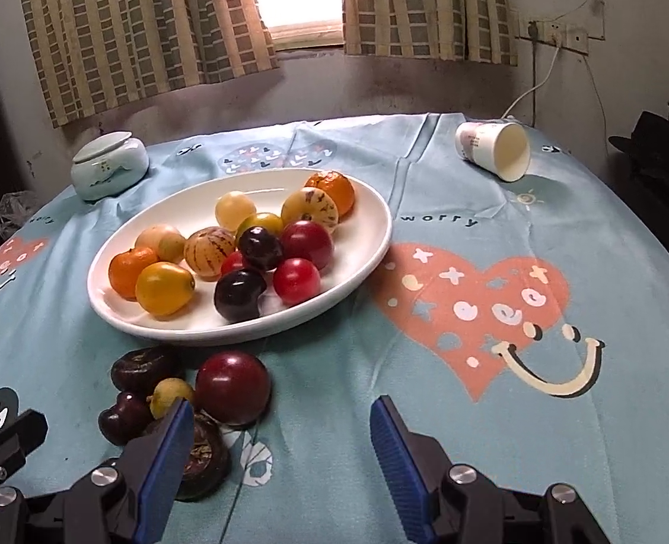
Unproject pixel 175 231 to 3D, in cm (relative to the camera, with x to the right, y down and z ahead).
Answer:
(-13.9, -3.8, 30.1)

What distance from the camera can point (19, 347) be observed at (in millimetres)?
233

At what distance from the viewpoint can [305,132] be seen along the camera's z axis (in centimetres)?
54.9

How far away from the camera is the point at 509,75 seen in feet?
2.932

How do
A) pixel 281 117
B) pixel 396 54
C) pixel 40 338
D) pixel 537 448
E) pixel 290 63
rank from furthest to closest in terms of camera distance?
pixel 281 117 > pixel 290 63 > pixel 396 54 > pixel 40 338 > pixel 537 448

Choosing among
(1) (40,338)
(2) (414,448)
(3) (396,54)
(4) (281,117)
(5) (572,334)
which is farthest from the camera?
(4) (281,117)

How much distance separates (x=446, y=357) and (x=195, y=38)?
103.0 cm

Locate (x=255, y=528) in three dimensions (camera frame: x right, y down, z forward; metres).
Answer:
(-0.032, 0.116, 0.133)

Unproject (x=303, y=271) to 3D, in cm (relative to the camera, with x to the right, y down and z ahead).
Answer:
(-1.9, -0.1, 23.1)

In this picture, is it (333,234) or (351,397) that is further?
(333,234)

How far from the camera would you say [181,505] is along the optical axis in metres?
0.142

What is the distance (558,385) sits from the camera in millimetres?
176

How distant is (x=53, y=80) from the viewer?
35.31 inches

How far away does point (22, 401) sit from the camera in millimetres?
187

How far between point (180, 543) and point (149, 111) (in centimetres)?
129.5

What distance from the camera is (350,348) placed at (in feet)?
0.708

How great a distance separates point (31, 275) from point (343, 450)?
41.4 centimetres

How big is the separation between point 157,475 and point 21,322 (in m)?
0.326

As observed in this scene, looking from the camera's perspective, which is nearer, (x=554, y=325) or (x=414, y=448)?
(x=414, y=448)

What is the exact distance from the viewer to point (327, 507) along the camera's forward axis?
5.53 inches

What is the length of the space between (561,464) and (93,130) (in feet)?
5.044

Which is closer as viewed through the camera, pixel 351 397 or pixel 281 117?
pixel 351 397

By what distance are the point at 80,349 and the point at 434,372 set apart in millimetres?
257
